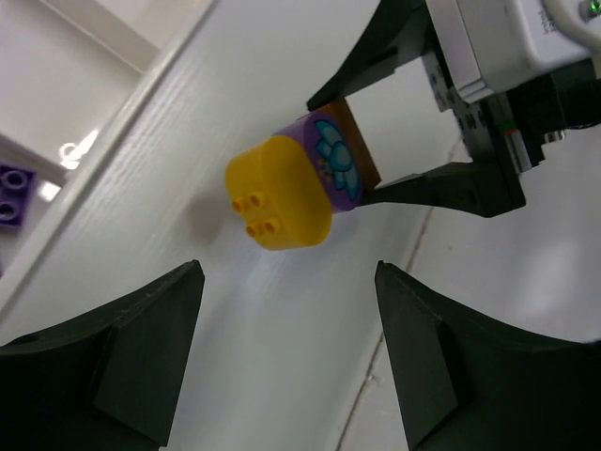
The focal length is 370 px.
> gripper pushed 4.2 inches where it points... still short of the purple brick located at (17, 180)? Reply YES or NO.
NO
> With respect to the gripper, is the purple brick located at (17, 180) located on the left or on the right?
left
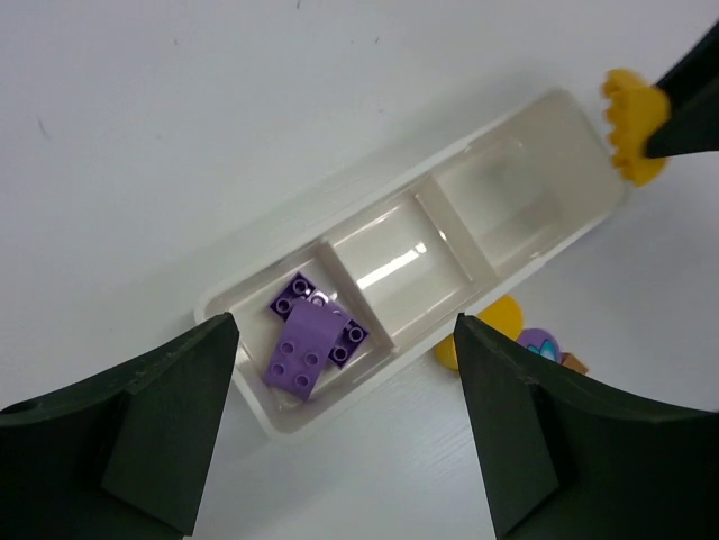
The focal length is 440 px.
> gripper pushed 2 inches where it points... still short of the white tray located at (445, 239)? Reply YES or NO.
YES
> With respect to the gripper, is the white tray located at (445, 239) located on the left or on the right?
right
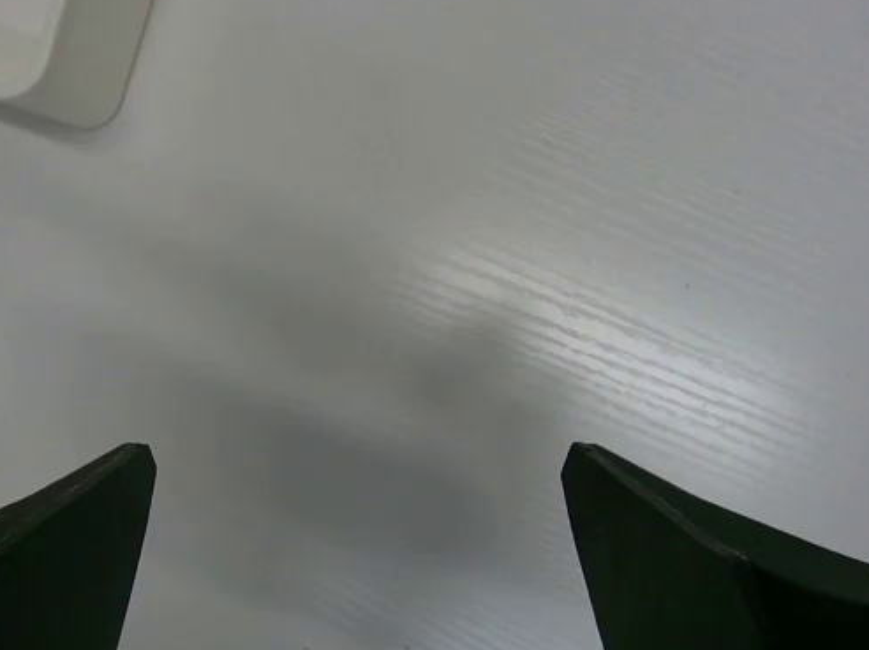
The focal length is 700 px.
> gripper pushed 20 inches where it points... still short of the white tray located at (25, 20)? Reply YES or NO.
NO
> With respect to the gripper, is the white tray located at (25, 20) located on the left or on the right?
left
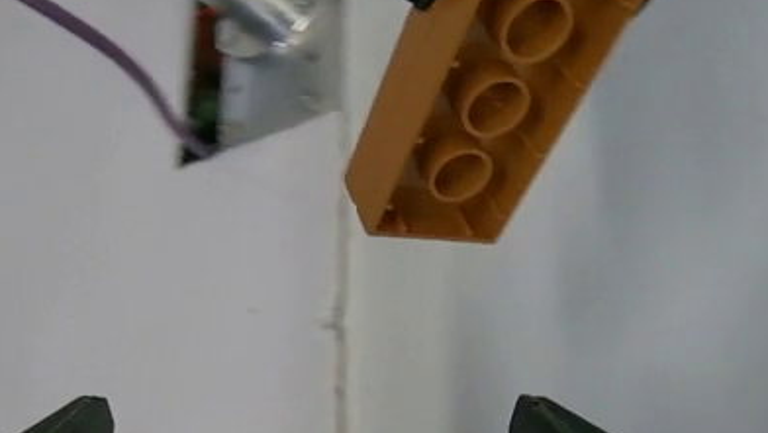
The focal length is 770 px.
> gripper pushed 0.9 inches where it points... still short of the brown lego located at (490, 69)? Reply YES or NO.
YES
> With respect to the gripper, is the brown lego located at (490, 69) located on the left or on the right?
right
